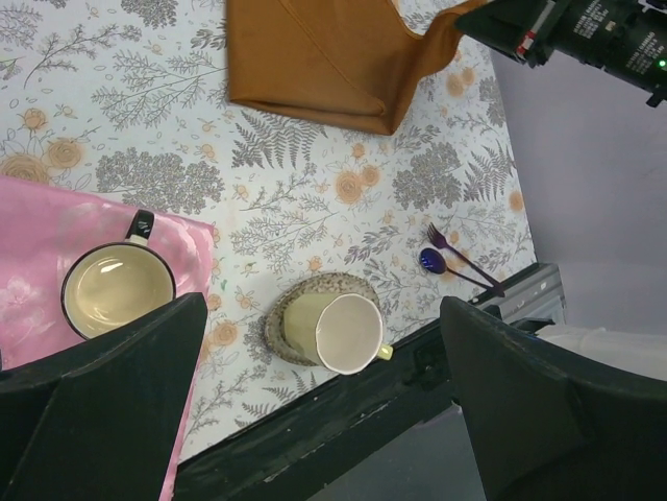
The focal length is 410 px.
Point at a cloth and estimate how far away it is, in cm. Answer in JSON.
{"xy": [341, 63], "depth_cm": 55.8}
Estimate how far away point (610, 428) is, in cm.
6.1
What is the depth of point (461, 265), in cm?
67.3
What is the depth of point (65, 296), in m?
0.33
